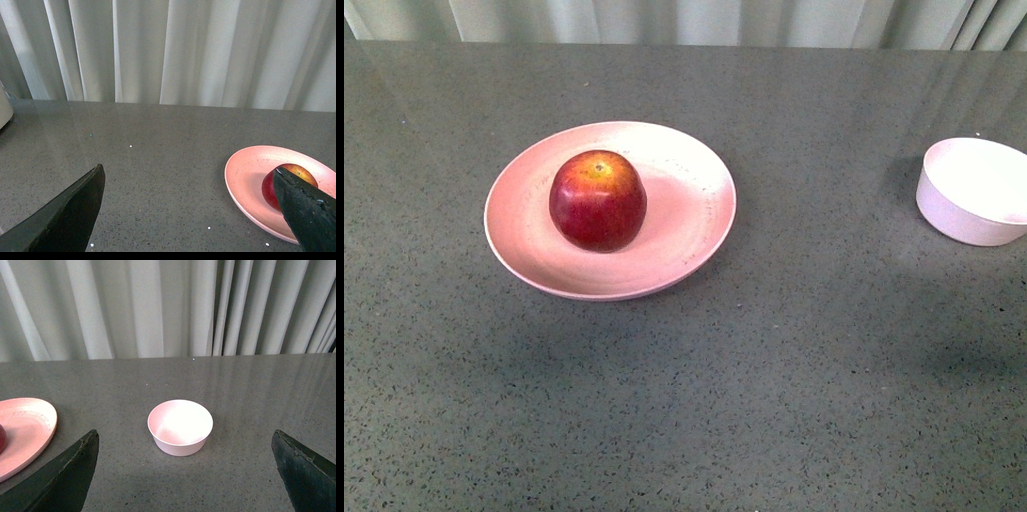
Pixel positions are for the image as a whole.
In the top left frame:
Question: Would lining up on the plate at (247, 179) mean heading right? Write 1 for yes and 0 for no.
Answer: 1

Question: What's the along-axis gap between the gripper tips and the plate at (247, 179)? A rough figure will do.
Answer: 24 cm or so.

